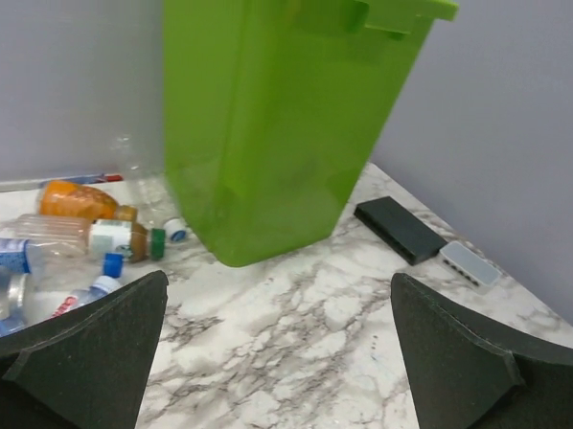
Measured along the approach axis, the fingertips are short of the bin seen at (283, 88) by 27.8 centimeters.
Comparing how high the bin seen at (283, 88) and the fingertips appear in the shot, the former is higher.
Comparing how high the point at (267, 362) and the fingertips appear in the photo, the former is lower.
